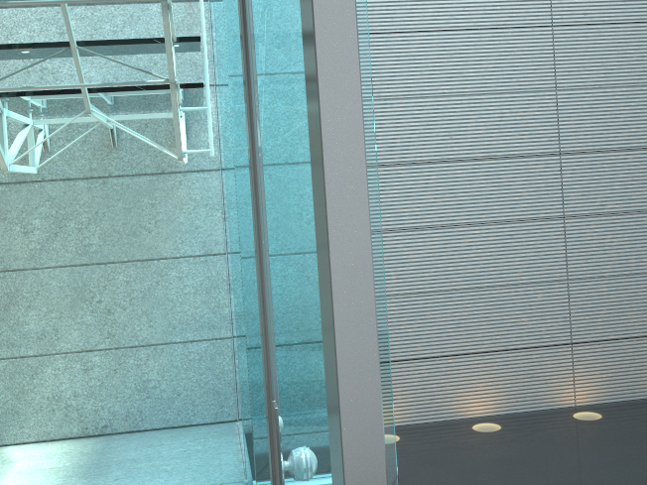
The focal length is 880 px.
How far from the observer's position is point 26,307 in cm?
411

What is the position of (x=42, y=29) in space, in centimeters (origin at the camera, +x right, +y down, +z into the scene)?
(-130, -99, 405)

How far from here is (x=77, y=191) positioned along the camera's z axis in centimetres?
411

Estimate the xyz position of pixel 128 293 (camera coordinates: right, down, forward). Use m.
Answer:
(-0.92, 0.24, 4.17)

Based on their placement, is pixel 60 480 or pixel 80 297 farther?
pixel 80 297

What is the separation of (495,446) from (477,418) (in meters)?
0.45

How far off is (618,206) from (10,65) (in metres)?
2.97

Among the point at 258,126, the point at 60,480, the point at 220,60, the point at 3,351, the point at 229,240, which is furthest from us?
the point at 3,351

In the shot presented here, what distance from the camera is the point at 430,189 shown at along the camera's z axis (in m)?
4.16

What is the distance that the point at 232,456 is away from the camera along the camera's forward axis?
3.74 metres

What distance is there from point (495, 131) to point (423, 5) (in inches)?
27.3

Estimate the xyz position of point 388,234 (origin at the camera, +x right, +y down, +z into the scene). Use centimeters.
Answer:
(31, -4, 415)

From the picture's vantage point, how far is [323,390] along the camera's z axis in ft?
2.28

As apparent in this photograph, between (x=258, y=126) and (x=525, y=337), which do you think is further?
(x=525, y=337)

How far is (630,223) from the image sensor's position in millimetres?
4311

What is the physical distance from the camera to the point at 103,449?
398cm

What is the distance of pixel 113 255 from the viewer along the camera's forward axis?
4.15m

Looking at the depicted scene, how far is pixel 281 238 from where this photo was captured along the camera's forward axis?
0.98 m

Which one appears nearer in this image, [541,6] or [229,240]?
[229,240]

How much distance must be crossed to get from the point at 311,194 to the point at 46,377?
3.75 meters

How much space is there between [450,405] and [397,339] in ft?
1.36

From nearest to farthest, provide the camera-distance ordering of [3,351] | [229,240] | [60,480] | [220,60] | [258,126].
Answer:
1. [258,126]
2. [220,60]
3. [229,240]
4. [60,480]
5. [3,351]

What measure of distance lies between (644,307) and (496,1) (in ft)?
5.49
